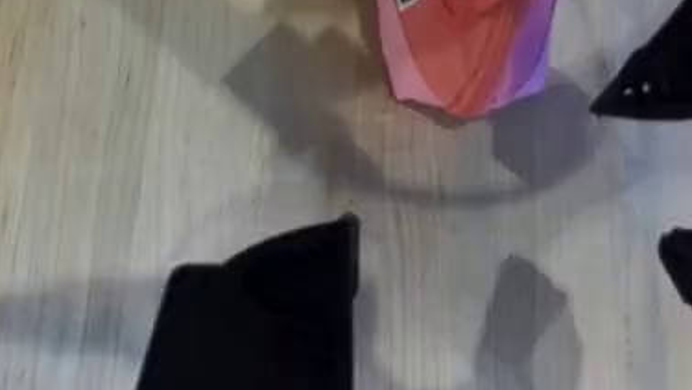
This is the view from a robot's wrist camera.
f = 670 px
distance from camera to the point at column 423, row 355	29.4 cm
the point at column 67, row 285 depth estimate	27.6 cm
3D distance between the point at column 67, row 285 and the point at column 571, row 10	27.7 cm
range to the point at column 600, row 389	30.6 cm
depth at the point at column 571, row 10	35.0 cm
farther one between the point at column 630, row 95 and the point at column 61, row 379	the point at column 61, row 379
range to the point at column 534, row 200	32.2 cm
